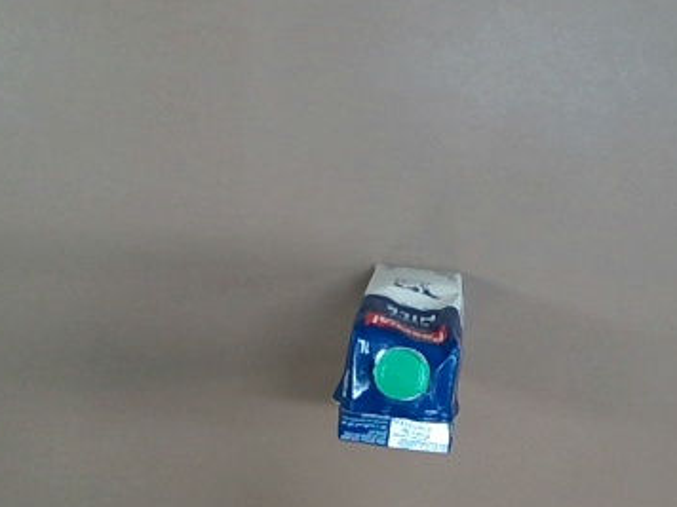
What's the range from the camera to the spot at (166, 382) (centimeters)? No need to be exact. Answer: 68 cm
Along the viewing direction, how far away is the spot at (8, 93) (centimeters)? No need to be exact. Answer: 66 cm
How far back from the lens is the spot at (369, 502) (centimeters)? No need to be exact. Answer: 68 cm
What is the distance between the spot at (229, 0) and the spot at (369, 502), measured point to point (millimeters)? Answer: 461 mm
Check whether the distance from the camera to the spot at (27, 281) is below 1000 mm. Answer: yes
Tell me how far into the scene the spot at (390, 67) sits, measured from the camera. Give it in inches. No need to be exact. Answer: 24 in
